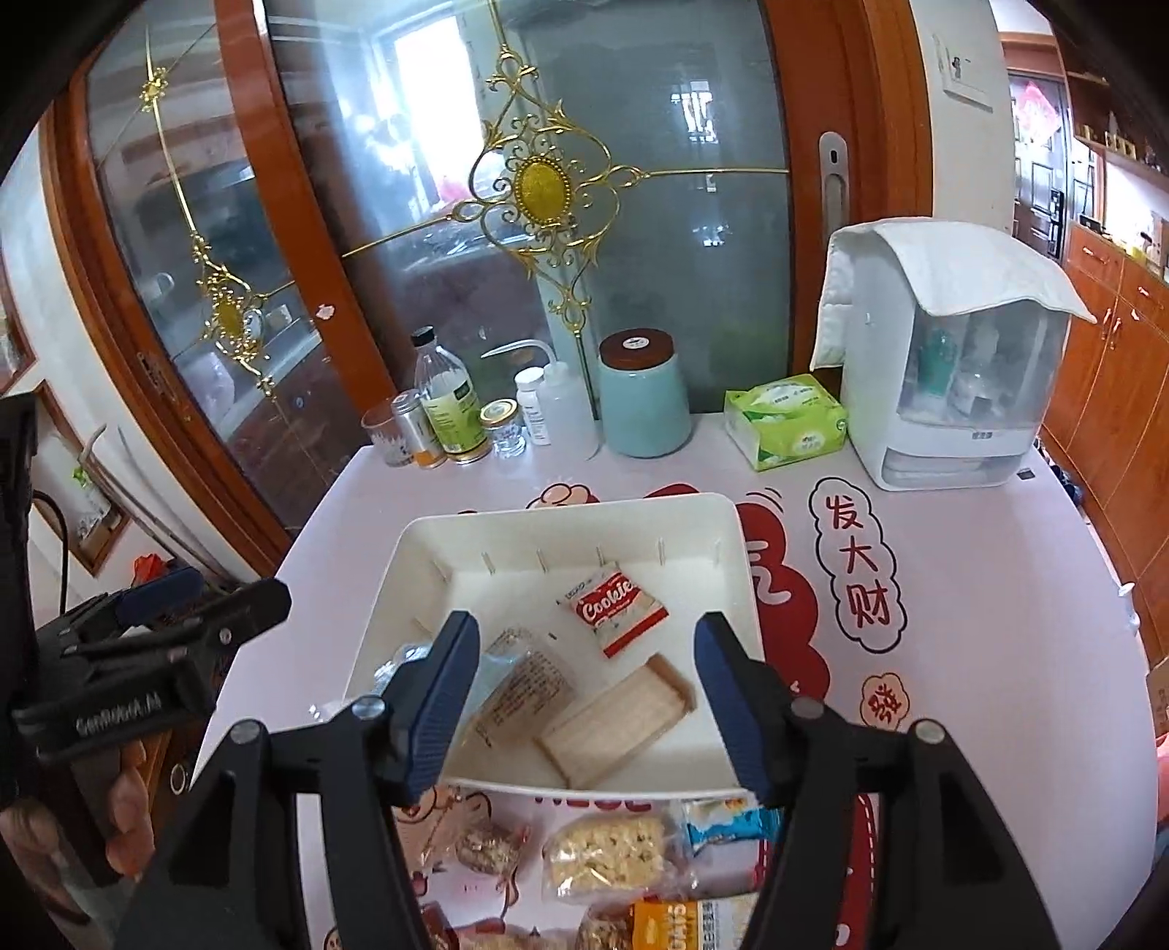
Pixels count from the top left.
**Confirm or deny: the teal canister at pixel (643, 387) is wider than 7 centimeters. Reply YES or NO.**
YES.

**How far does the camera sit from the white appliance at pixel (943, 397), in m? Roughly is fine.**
Maybe 0.34 meters.

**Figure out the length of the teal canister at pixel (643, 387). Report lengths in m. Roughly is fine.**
About 0.16 meters.

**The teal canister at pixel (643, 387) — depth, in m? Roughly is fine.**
Roughly 0.48 meters.

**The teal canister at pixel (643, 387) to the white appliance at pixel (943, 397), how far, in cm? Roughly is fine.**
Looks like 34 centimeters.

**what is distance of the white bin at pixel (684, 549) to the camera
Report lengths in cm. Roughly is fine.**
I'd estimate 42 centimeters.

